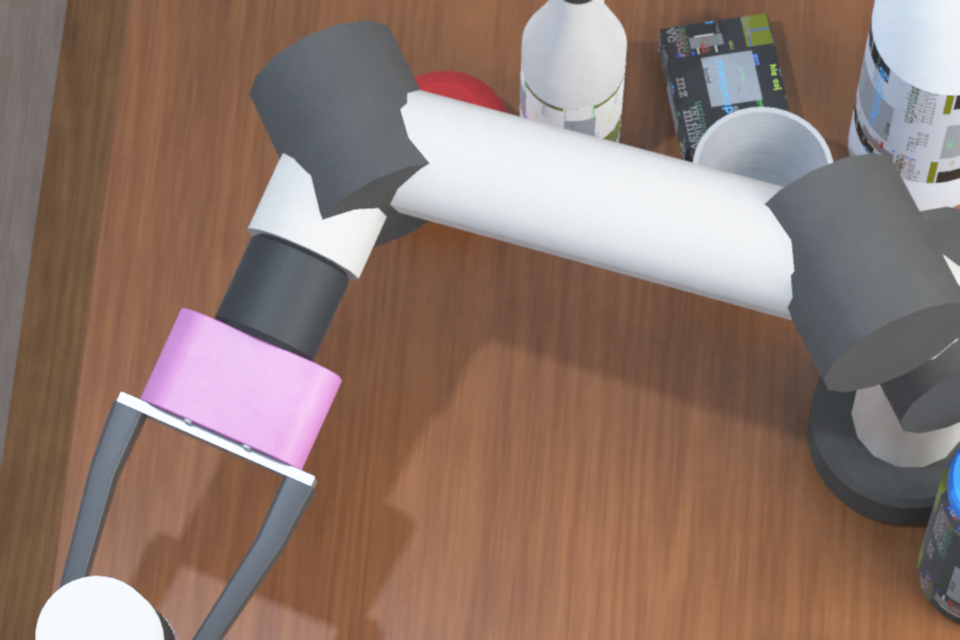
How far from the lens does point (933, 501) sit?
92.34 inches

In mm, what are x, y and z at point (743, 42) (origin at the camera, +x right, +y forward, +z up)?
(159, 2471, 167)

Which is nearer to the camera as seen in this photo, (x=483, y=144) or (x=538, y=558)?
(x=483, y=144)

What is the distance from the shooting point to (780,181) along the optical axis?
2.445m

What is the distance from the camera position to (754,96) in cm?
245.6

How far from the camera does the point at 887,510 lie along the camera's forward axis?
2.354 metres

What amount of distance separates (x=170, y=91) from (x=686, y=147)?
0.316 m

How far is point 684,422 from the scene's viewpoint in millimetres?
2400

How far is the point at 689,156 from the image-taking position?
2.451 metres

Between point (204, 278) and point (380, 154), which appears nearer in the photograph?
point (380, 154)

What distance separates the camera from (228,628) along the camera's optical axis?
2.164 metres

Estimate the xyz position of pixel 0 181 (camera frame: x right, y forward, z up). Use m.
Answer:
(-0.366, 3.131, 0.106)

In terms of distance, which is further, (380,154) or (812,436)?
(812,436)

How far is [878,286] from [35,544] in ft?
4.230

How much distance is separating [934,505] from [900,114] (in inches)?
9.19

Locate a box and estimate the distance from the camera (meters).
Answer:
[718, 73], 2.462 meters

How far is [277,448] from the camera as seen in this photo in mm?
2159

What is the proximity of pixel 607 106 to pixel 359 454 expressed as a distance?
24.9 centimetres
